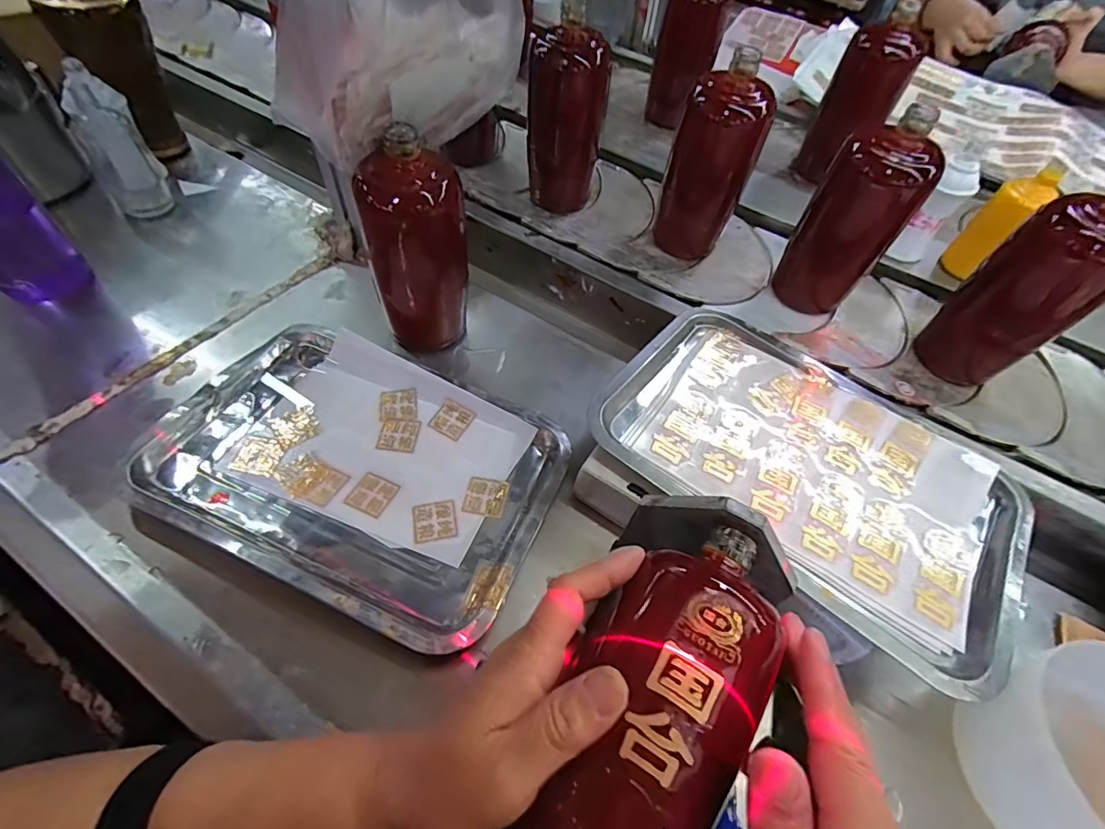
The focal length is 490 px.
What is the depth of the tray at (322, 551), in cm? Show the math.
Endpoints: (158, 422), (507, 596)
True size ≈ 31.1 cm
Size in pixels = √((507 − 158)² + (596 − 422)²) = 390 px
Depth = focal length × true size ÷ size in pixels = 490 × 31.1 ÷ 390 = 39.1 cm
